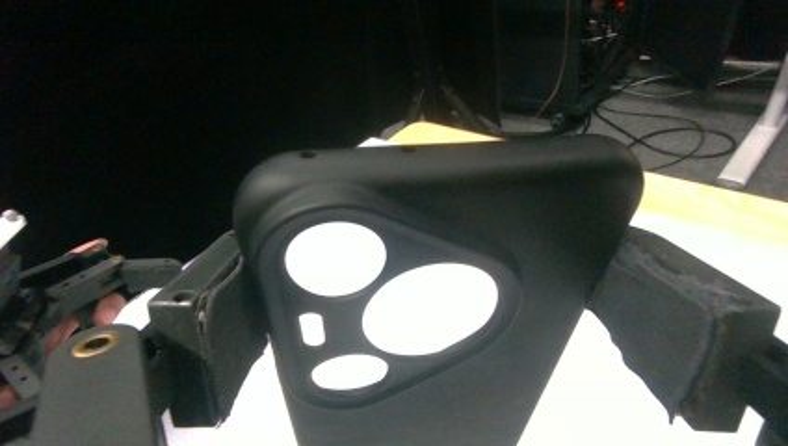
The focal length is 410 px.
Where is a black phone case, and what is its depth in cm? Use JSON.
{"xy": [437, 307], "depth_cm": 8.4}
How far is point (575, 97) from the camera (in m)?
1.517
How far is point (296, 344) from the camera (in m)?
0.085
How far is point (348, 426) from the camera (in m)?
0.100
